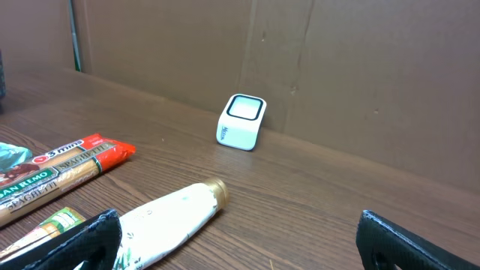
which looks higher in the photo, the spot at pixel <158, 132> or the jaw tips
the spot at pixel <158, 132>
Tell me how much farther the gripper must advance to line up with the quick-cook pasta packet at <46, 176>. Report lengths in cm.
19.9 centimeters
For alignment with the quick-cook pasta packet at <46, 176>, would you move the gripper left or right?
left
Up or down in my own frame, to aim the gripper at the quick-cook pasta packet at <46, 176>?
down
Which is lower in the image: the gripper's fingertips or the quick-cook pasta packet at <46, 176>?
the gripper's fingertips
